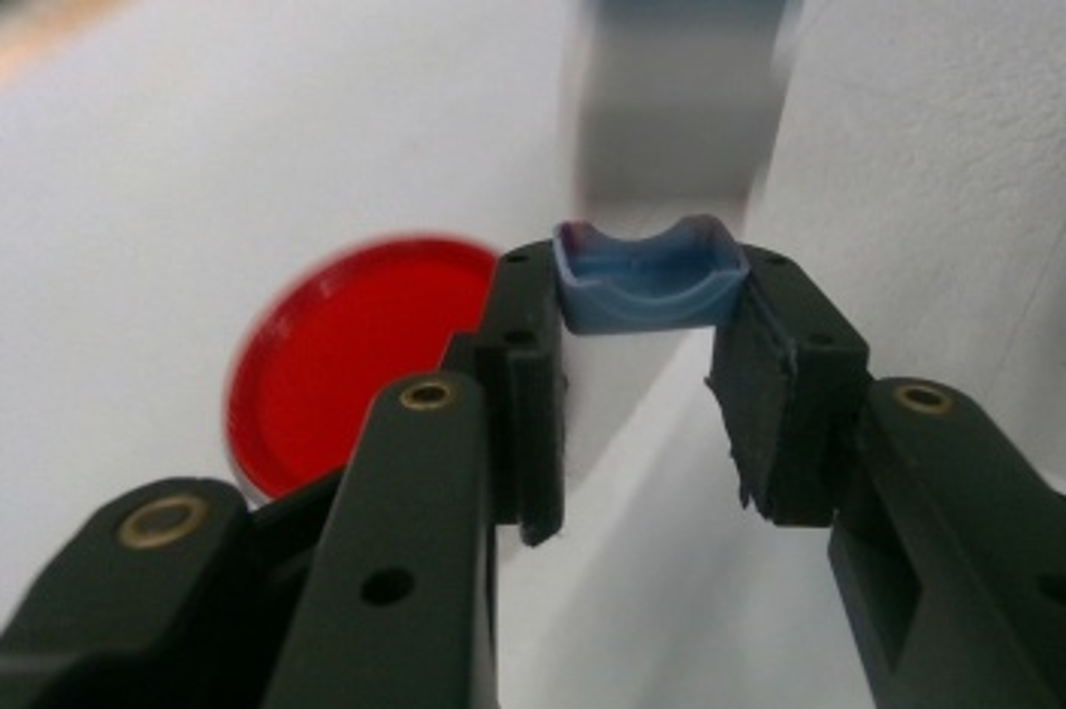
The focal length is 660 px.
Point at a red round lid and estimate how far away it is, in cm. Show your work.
Pixel: (357, 327)
Opposite edges: (237, 456), (450, 239)
Span in the image = sqrt((450 - 237)^2 + (456 - 239)^2) = 304 px
Physical span ≈ 7.1 cm
Distance = focal length * physical span / span in the image = 660 * 7.1 / 304 = 15.4 cm
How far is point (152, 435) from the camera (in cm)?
16.9
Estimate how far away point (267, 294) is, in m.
0.190
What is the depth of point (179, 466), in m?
0.163
